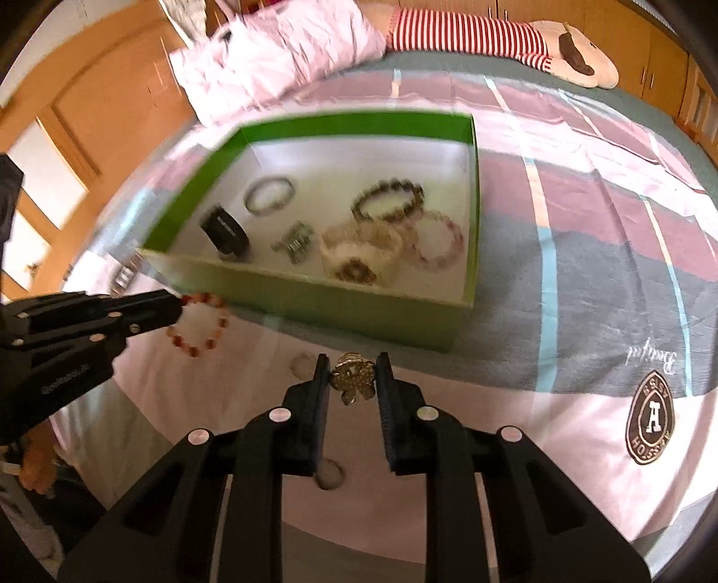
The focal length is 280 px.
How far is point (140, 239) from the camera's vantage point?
0.337 m

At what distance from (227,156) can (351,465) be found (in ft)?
1.137

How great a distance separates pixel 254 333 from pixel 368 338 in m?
0.095

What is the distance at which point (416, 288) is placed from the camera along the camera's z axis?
0.210 m

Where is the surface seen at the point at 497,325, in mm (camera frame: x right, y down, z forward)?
(105, 24, 184)

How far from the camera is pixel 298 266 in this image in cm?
24.3

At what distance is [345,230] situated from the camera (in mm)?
226

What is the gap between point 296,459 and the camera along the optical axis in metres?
0.064

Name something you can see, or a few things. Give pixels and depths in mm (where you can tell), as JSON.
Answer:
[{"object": "gold flower brooch", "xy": [355, 379], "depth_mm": 116}, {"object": "bracelet", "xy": [200, 325]}, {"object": "dark ring", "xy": [330, 476]}, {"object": "pillow", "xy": [278, 58]}]

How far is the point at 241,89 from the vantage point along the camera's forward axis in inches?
18.28

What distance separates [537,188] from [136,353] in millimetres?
483

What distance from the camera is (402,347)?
19.0 cm

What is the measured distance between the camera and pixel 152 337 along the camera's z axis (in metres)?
0.238

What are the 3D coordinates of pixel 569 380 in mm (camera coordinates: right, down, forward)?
(157, 65, 149)

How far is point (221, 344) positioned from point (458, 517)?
225 mm

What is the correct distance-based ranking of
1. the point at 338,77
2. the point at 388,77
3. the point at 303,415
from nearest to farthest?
the point at 303,415 → the point at 388,77 → the point at 338,77

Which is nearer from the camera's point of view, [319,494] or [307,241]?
[319,494]

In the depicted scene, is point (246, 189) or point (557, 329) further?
point (246, 189)
